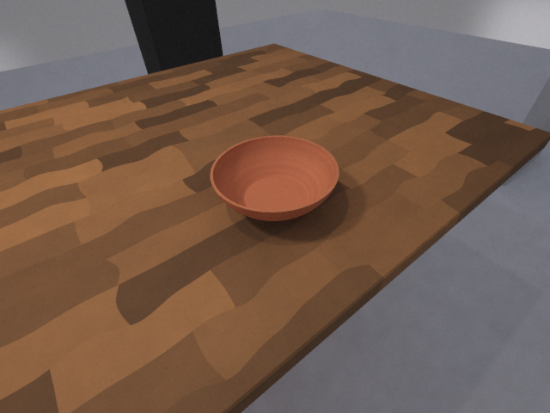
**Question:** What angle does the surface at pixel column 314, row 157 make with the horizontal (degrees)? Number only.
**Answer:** 61

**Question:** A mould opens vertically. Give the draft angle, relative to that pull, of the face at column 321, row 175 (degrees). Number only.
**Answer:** 38

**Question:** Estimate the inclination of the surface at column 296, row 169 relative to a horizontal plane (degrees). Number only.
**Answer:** 44

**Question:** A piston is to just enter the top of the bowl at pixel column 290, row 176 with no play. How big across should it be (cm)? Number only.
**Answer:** 15.0

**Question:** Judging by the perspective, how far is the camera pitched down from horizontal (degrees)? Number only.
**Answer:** 43

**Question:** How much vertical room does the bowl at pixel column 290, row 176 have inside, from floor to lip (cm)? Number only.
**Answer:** 4.5

